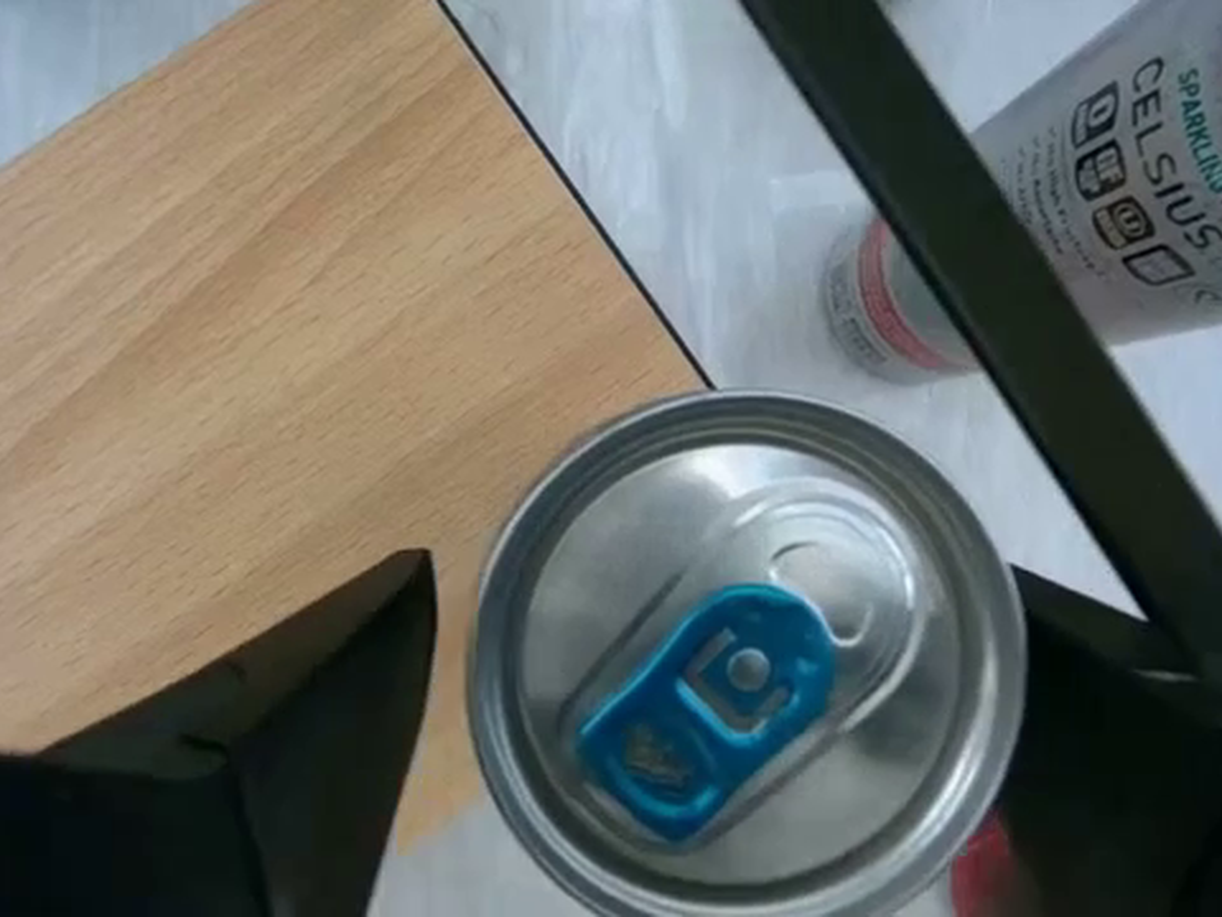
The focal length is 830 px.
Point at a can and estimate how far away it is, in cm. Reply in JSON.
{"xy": [744, 691], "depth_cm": 7.9}
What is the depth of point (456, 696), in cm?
19.6
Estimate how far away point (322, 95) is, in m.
0.196
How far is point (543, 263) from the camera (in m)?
0.200
